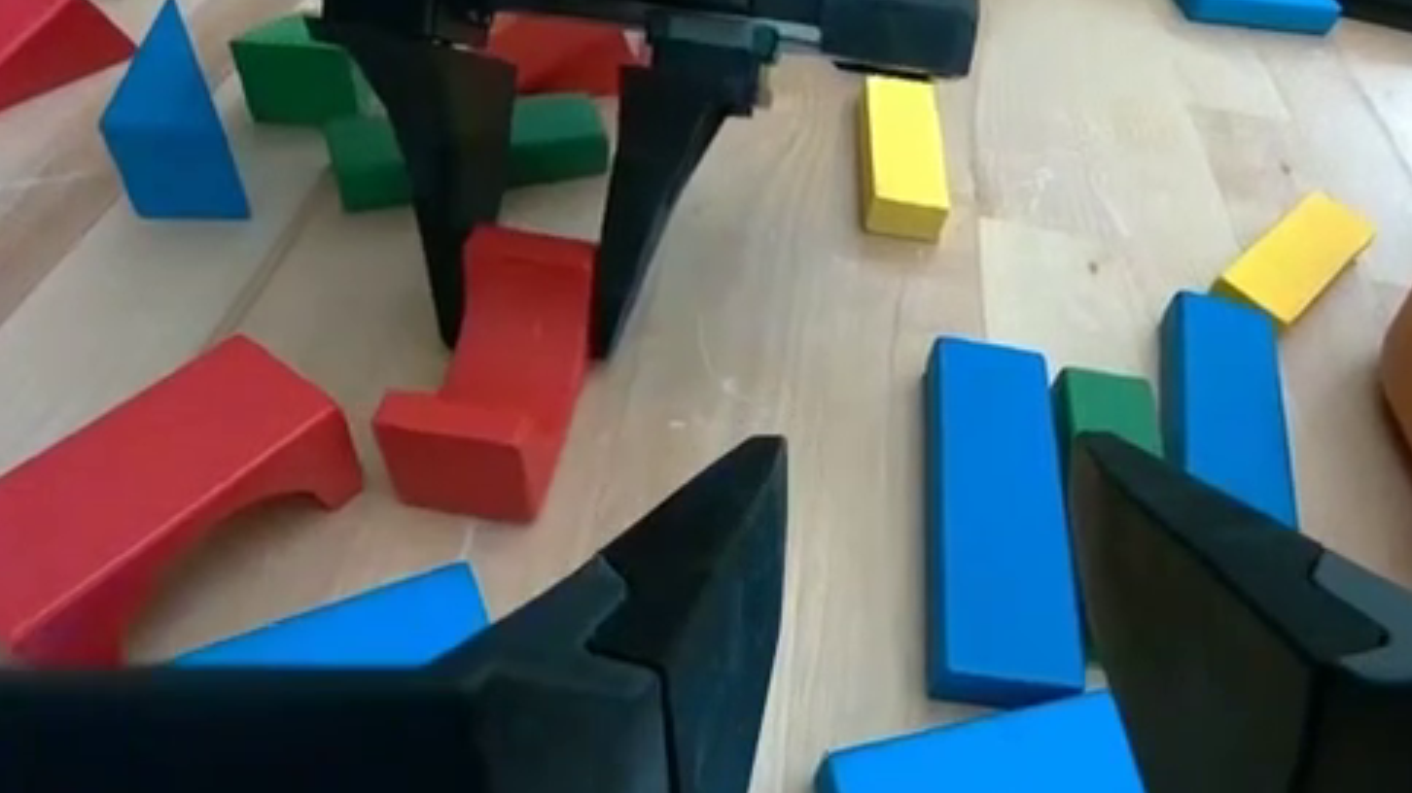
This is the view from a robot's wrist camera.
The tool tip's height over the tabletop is ten centimetres.
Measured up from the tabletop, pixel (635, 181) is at five centimetres.
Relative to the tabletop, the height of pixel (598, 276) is three centimetres.
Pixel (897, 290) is zero centimetres above the tabletop.
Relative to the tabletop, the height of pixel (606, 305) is two centimetres.
